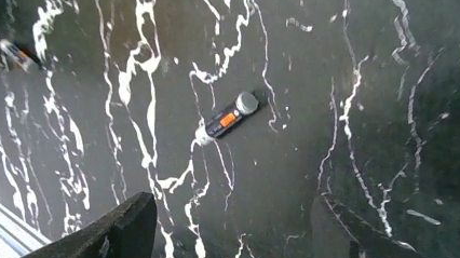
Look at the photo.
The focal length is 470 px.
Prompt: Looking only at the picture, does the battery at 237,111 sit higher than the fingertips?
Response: yes

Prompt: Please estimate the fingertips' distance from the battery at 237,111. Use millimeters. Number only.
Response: 77

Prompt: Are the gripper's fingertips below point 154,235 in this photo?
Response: no

